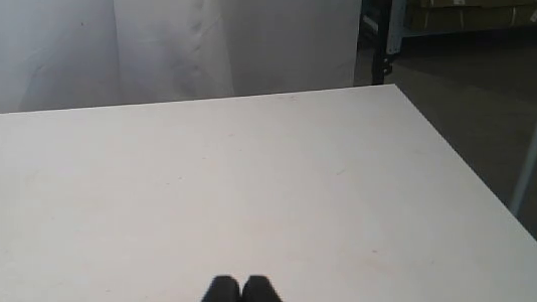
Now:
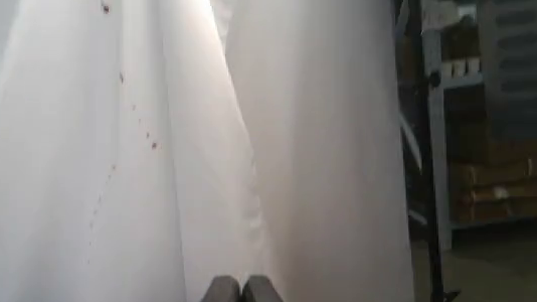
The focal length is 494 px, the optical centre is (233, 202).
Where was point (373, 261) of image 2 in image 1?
[323, 8]
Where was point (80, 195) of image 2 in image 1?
out of view
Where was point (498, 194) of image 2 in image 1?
[455, 0]
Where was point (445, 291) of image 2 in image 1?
[390, 51]
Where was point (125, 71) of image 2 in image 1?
out of view
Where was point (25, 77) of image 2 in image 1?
out of view
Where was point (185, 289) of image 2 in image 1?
[117, 19]
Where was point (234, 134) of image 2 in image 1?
out of view
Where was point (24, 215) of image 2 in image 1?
out of view
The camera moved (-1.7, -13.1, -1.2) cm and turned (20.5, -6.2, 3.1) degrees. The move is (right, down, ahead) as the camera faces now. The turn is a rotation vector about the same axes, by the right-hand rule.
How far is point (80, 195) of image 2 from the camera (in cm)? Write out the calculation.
In image 1: out of view, so can't triangulate
Depth ≈ 81.3 cm
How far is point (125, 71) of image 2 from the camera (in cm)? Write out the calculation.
In image 1: out of view, so can't triangulate
Depth ≈ 76.0 cm
